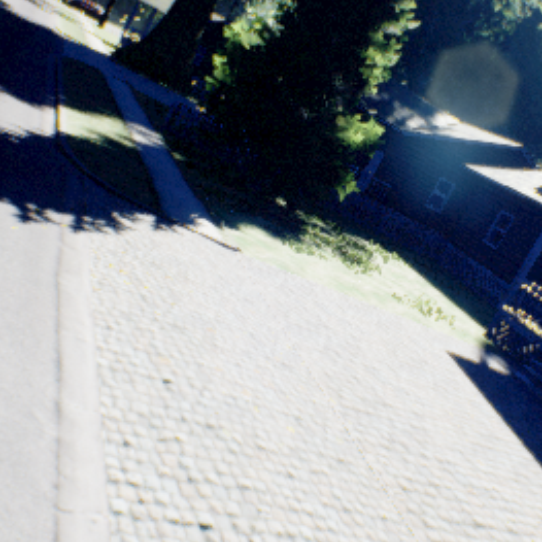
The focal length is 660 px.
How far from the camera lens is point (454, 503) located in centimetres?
797

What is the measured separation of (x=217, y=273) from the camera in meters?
11.8

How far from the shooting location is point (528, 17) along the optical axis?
166 feet

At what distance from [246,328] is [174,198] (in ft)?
19.7

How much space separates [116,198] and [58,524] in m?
8.95

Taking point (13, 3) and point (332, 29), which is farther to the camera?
point (13, 3)

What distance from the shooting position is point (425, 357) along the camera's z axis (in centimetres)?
1349

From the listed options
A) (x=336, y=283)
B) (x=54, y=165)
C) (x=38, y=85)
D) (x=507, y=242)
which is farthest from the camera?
(x=507, y=242)

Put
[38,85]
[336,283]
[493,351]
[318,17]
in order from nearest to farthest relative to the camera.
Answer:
[336,283], [493,351], [318,17], [38,85]

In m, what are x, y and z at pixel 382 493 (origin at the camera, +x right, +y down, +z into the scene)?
(1.27, 2.43, 7.38)

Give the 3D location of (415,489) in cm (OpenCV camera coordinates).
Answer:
(175, 256, 785)

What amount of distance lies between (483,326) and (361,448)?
1337cm

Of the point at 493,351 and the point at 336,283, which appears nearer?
the point at 336,283

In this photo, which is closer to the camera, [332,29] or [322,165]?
[332,29]

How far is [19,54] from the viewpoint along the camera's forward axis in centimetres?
2470

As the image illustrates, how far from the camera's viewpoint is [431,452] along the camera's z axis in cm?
909

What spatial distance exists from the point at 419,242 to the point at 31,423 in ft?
89.6

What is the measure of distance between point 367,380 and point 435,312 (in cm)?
861

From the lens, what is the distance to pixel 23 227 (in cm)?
955

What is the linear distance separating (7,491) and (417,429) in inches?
242

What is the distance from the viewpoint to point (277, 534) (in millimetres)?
5778

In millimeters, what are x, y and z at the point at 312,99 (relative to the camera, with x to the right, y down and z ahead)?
(1368, -5396, 20321)

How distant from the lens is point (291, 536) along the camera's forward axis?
19.1ft
